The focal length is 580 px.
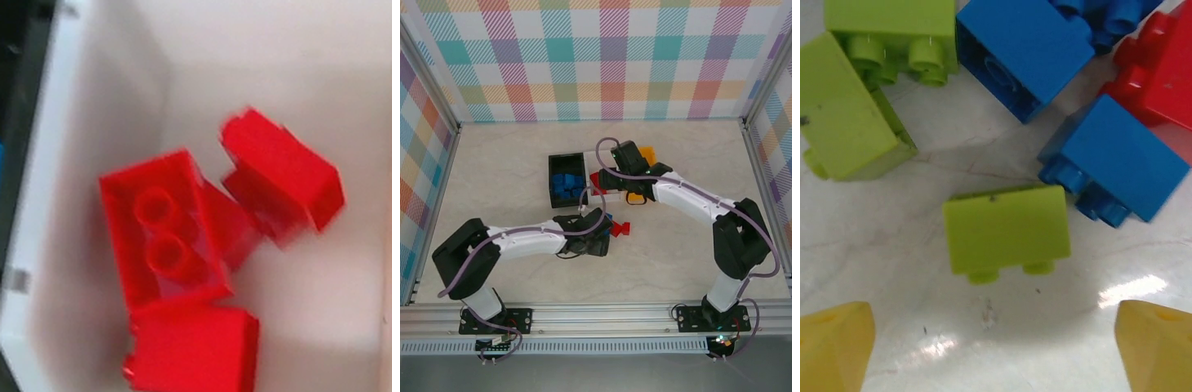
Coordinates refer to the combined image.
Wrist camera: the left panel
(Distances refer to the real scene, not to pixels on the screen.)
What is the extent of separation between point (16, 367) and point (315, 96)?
157mm

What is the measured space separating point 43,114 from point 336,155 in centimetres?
11.6

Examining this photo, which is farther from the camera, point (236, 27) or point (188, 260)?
point (236, 27)

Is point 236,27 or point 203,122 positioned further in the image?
point 203,122

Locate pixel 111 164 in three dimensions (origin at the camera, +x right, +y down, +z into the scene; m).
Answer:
(-0.030, -0.011, 0.213)

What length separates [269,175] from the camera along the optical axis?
18.1 cm

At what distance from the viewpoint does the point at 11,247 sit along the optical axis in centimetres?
17.5

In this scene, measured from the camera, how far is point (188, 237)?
0.628ft

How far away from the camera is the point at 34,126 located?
0.186m

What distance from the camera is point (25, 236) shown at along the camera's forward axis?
17.5 centimetres

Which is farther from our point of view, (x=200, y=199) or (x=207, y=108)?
(x=207, y=108)

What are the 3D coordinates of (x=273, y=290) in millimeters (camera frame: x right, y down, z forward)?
(30, 37, 226)

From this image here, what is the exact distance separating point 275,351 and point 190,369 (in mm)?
42

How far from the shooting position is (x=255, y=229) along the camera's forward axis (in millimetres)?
214

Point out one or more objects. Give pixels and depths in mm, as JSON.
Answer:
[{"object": "black container", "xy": [12, 142], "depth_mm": 187}]

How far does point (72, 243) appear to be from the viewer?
188 mm

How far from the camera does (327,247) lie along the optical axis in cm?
22.5

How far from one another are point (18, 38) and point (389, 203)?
176 millimetres
